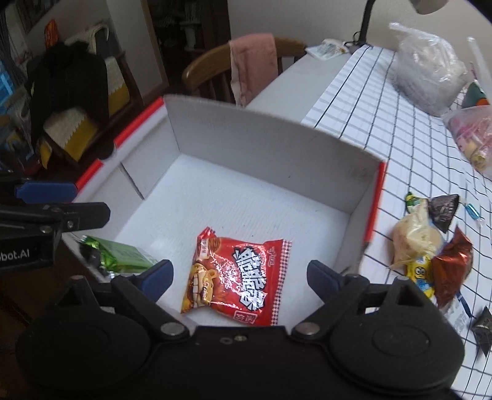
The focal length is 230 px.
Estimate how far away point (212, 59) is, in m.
0.538
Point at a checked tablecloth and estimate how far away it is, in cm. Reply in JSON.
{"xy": [399, 129], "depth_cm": 36.8}
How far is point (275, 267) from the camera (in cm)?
23.3
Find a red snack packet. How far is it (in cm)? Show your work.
Location: (236, 277)
Edges: (191, 268), (282, 285)
Size in the image = √((282 - 191)² + (285 - 268)²) = 93 px
True size ≈ 9.7 cm
Depth = focal length × true size / size in the image = 230 × 9.7 / 93 = 24.0 cm
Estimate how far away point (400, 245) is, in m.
0.218
